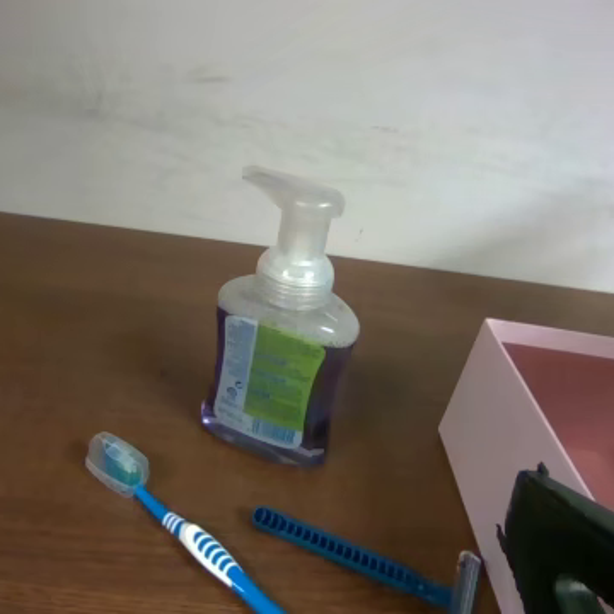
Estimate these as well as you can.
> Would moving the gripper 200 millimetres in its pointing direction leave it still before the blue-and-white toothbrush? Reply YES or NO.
NO.
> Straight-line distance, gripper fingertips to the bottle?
199 millimetres.
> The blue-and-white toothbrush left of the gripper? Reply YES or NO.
YES.
